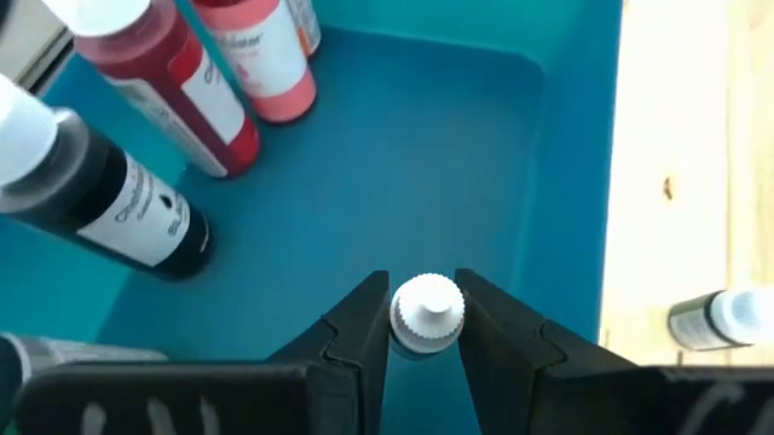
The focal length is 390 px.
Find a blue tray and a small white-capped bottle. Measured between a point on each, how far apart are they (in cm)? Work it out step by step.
Blue tray: pixel (485, 157), depth: about 18.8 cm
Small white-capped bottle: pixel (426, 311), depth: about 8.5 cm
Difference across the image: about 6.3 cm
Depth difference = 18.8 - 8.5 = 10.3 cm
Straight-line distance = sqrt(difference across the image^2 + depth difference^2) = sqrt(6.3^2 + 10.3^2) = 12.1 cm
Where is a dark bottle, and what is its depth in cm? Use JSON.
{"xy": [115, 198], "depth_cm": 12.2}
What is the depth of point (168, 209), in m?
0.14
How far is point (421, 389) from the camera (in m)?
0.15
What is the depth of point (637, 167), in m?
0.18
